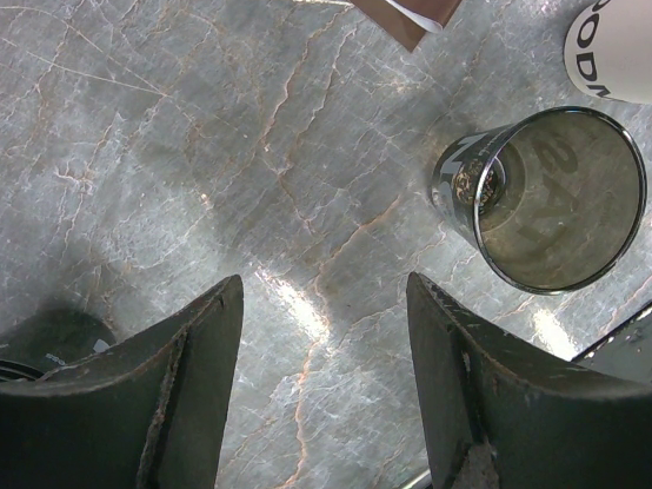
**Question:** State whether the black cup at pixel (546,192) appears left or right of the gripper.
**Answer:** right

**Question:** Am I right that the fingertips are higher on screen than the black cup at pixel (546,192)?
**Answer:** no

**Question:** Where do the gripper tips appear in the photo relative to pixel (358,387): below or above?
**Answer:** above

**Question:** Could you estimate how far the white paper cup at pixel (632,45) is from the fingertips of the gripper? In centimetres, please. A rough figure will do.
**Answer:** 21 cm

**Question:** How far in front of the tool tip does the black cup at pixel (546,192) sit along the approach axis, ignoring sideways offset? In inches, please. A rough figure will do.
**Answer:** 4 in

